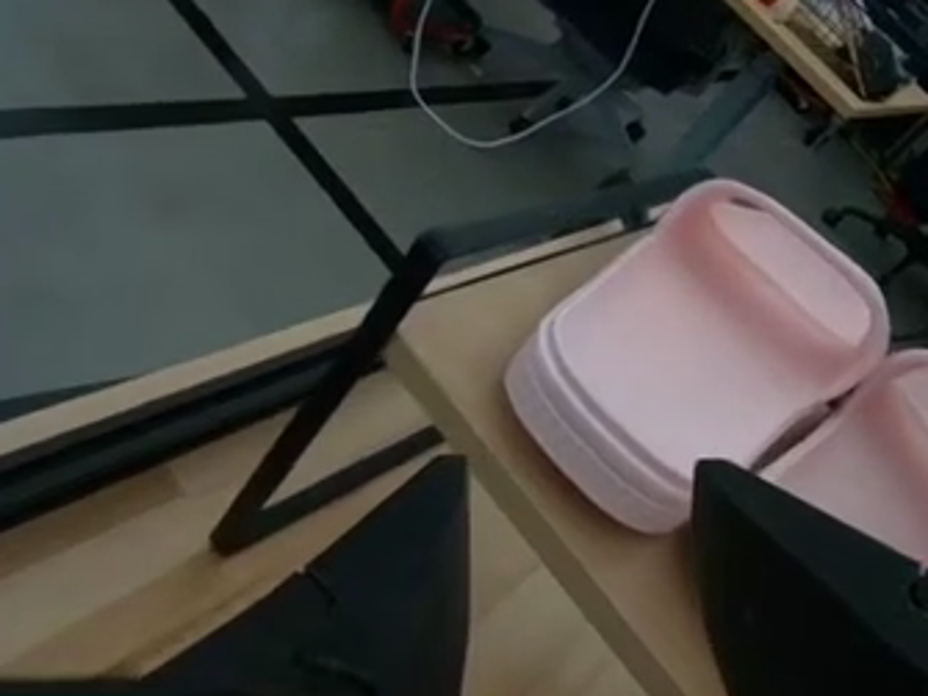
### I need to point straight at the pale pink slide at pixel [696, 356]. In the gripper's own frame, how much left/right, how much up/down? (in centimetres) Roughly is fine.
6 centimetres right, then 5 centimetres down

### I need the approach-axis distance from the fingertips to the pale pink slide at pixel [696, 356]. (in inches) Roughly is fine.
8 inches

